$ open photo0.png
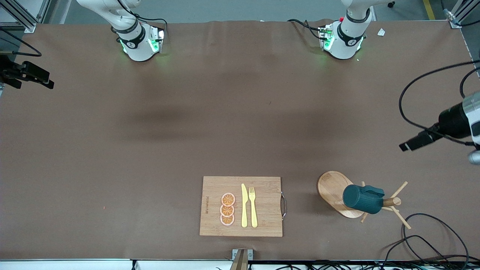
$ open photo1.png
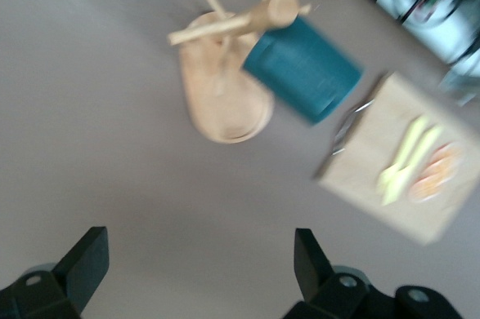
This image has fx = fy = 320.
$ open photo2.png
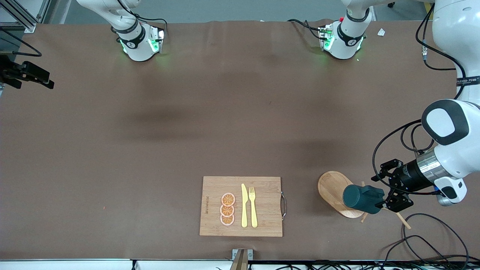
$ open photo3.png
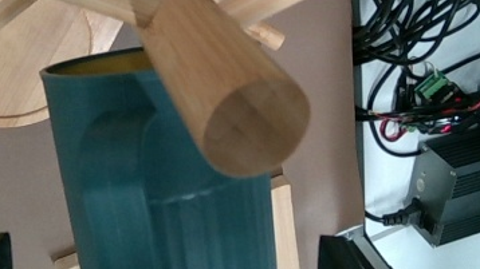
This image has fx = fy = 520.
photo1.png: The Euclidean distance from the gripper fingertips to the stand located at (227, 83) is 15.1 inches.
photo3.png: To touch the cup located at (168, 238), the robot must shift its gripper 0.1 inches to the right, 0.5 inches up and 0.3 inches back.
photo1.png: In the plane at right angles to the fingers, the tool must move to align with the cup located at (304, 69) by 3.3 inches to the right and 4.0 inches up.
